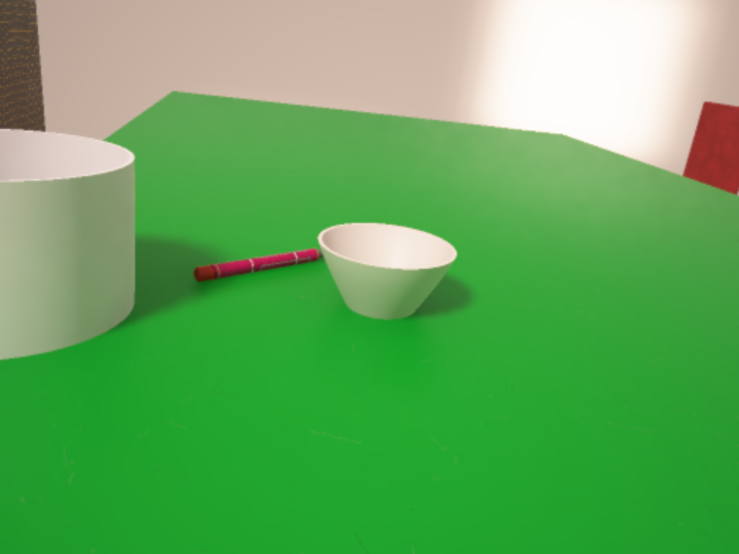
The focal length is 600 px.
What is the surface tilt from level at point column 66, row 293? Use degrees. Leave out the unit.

88

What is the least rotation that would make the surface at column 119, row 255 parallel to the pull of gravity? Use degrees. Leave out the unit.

2

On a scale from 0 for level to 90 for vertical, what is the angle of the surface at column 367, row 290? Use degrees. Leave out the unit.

63

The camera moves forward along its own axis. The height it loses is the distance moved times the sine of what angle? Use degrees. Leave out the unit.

21

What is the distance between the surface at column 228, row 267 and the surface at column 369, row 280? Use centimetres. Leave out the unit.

11.9

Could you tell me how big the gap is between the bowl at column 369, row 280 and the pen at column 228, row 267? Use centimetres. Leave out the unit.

5.0

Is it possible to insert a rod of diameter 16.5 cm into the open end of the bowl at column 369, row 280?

No

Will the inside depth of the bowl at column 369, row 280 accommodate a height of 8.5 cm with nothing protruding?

No

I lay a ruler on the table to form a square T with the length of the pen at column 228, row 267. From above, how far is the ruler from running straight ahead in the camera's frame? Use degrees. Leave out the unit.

41

